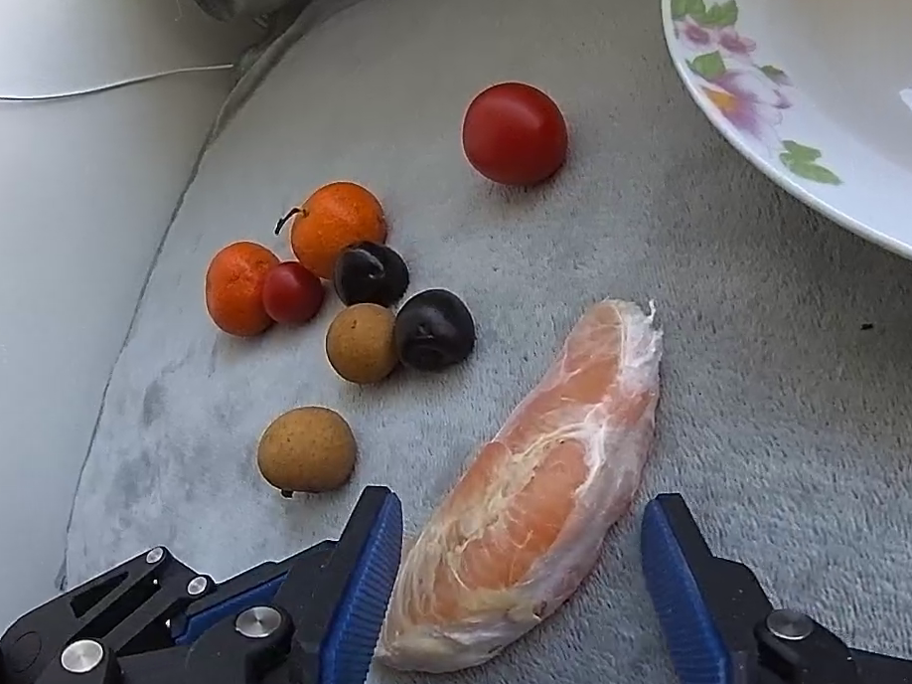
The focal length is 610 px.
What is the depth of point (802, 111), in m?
0.11
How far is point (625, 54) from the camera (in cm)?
18.2
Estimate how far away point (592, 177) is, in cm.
17.0
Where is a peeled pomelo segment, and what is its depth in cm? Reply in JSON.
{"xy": [540, 509], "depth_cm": 11.0}
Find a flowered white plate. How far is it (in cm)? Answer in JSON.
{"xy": [858, 52], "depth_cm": 12.3}
